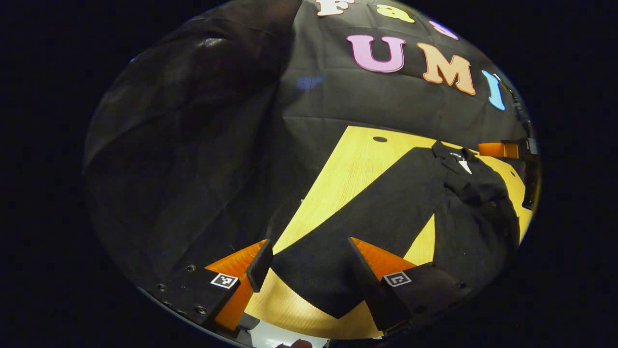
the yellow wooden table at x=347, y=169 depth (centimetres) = 33.2
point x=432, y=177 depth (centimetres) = 27.1
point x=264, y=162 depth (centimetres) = 69.0
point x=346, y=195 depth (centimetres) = 26.0
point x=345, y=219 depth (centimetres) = 21.2
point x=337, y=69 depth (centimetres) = 60.6
